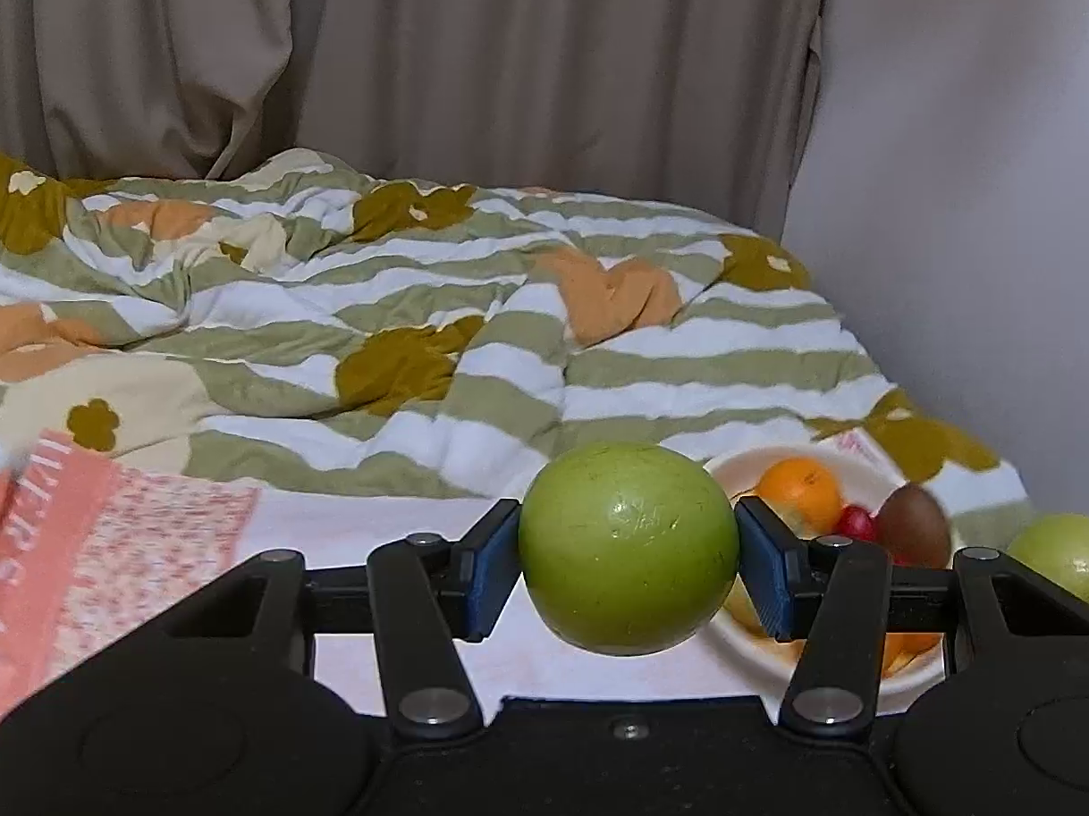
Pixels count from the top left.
For the green apple @ (628, 543), is its width over 21 millimeters? True or false?
true

which one closer to camera, the striped quilt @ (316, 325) or the green apple @ (628, 543)?
the green apple

Depth reading at the bowl?
457 millimeters

